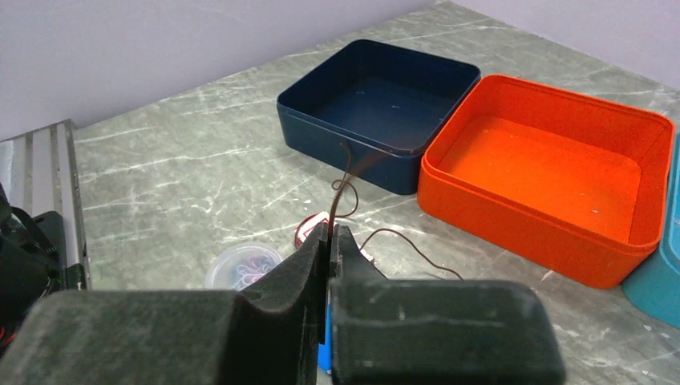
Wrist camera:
For a narrow frame that holds only half the photo, left or right, which half should go in so the orange bin near 546,162 is included?
1. left
2. right
2. right

Rotate the picture 90 degrees clockwise: which edge, bottom or top, is the orange bin near 546,162 now closer to?
1. bottom
2. top
1. bottom

